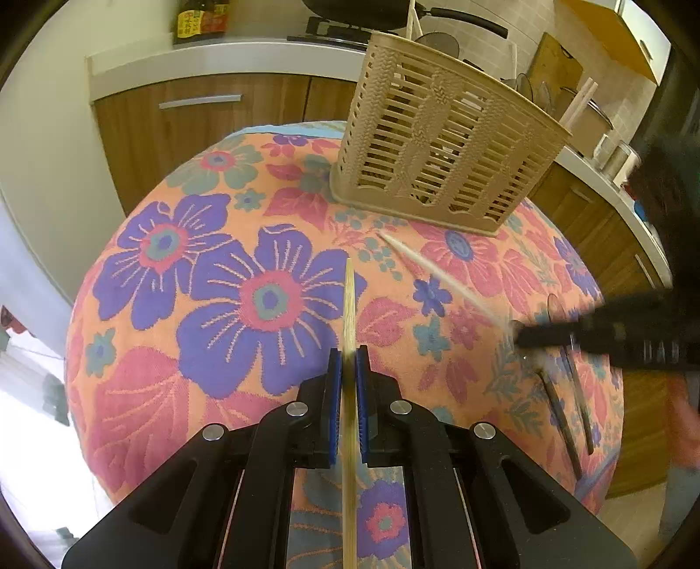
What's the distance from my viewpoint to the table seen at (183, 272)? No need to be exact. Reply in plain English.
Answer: Close to 6 inches.
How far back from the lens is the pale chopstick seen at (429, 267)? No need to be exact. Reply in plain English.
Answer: Depth: 8 inches.
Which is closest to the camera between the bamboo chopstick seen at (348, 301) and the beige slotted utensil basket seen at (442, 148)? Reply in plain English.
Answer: It looks like the bamboo chopstick is nearer.
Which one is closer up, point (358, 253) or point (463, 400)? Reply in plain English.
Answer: Point (463, 400) is nearer the lens.
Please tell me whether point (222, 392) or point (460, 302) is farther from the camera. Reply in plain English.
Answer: Point (460, 302) lies farther out.
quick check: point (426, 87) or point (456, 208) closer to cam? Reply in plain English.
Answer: I'd say point (426, 87).
